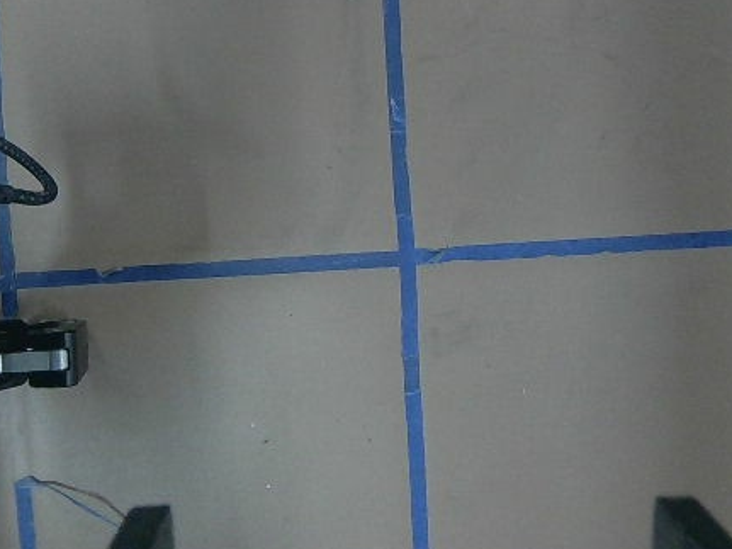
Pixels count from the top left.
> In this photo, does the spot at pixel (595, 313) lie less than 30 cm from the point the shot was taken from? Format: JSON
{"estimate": false}
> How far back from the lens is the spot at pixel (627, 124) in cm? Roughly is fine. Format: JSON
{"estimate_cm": 48}
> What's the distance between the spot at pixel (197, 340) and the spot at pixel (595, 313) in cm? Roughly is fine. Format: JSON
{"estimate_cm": 25}
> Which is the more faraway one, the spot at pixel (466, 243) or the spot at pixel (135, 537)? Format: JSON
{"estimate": "spot at pixel (466, 243)"}
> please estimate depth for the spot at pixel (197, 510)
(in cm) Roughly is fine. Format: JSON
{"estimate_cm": 50}
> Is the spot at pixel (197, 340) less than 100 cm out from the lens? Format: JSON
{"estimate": true}
